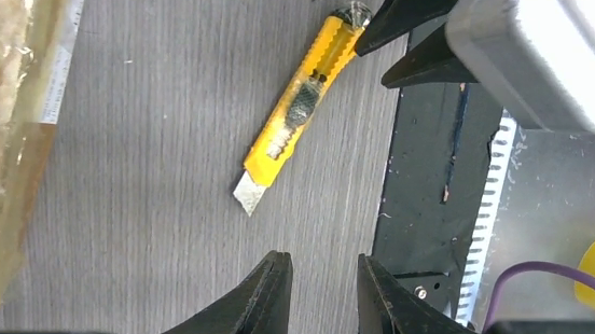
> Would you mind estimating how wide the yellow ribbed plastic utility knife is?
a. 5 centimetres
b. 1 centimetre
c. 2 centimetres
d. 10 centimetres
c
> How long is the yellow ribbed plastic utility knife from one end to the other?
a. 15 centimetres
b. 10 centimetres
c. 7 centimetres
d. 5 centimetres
a
